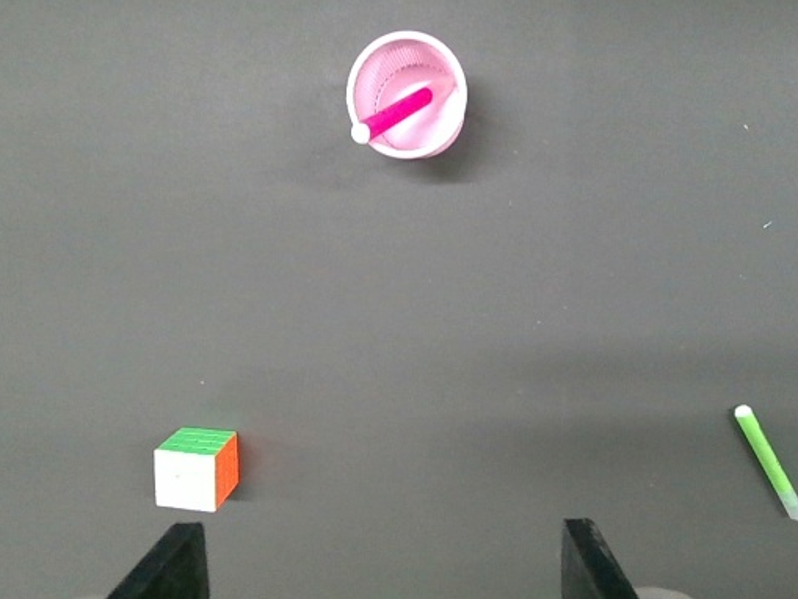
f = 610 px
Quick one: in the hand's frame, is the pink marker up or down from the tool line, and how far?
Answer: 18.8 cm up relative to the gripper axis.
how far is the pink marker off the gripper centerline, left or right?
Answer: Should be 2.5 cm left.
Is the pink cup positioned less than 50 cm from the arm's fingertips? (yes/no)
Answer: Yes
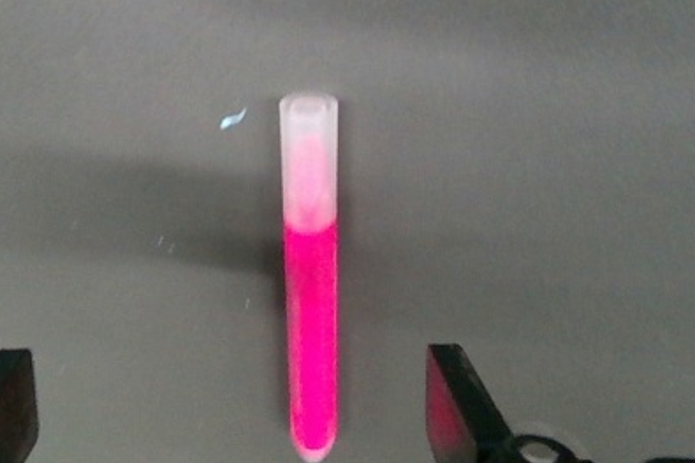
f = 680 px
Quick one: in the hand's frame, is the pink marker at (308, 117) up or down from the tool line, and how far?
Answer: 6.5 cm up relative to the gripper axis.
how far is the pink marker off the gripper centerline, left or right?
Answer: Should be 1.9 cm right.
